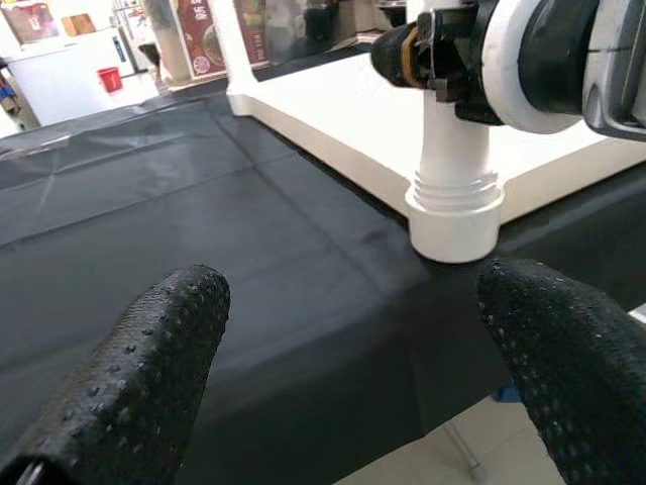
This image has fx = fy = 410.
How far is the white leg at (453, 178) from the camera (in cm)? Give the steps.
Physical size ≈ 4.3 cm
Edges: (417, 173), (500, 186)
Apparent size = √((500 − 417)² + (186 − 173)²) = 84 px
Distance = focal length × physical size ÷ apparent size = 410 × 4.3 ÷ 84 = 21.0 cm
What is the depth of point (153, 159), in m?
0.49
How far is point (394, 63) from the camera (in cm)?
18.5
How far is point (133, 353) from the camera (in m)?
0.06
